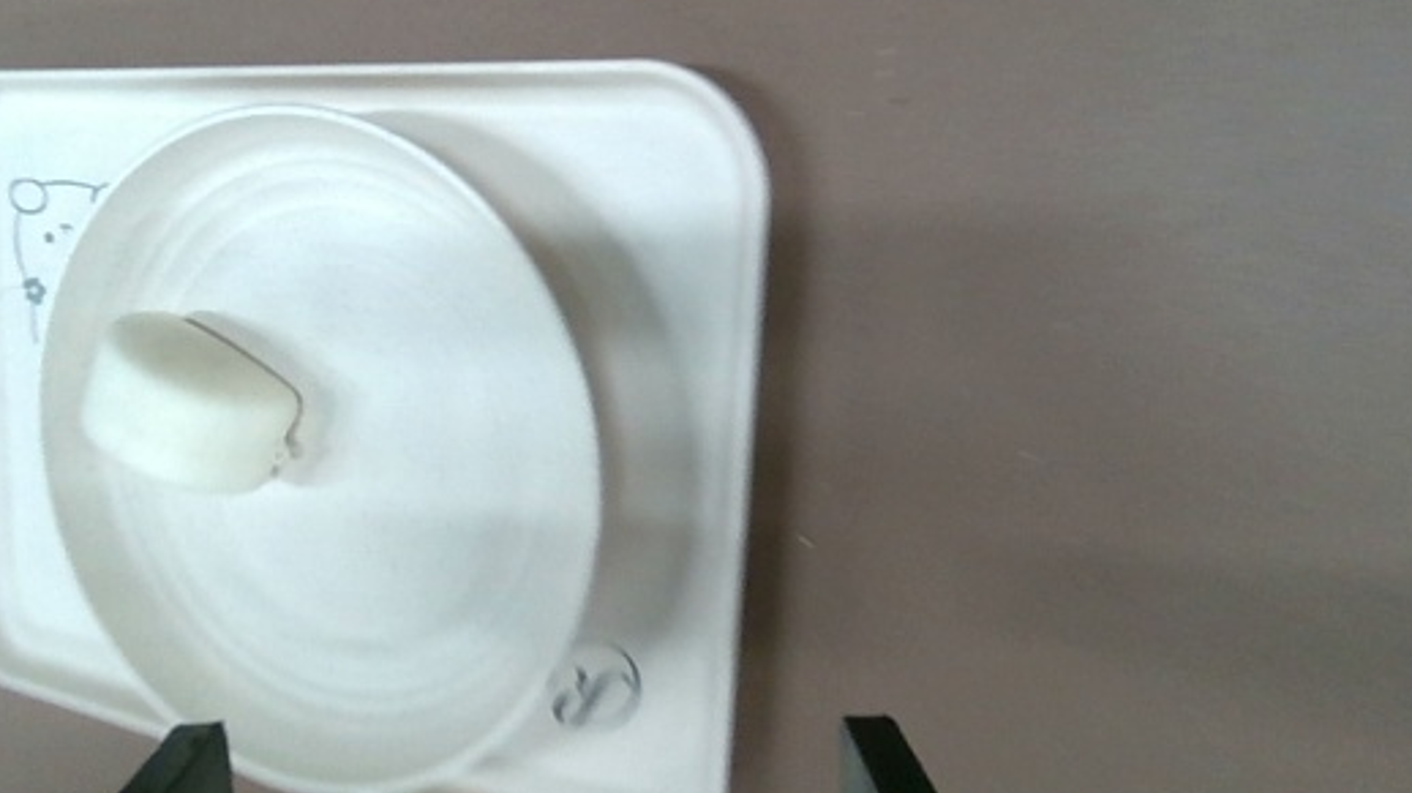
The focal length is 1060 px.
If this photo were rotated a quarter turn anticlockwise, which part would the bun seen at (192, 399) end up in, bottom or top?
A) bottom
B) top
A)
What sign is the bun seen at (192, 399)'s horizontal offset from centre if rightward counts as positive, positive or negative?
A) positive
B) negative
B)
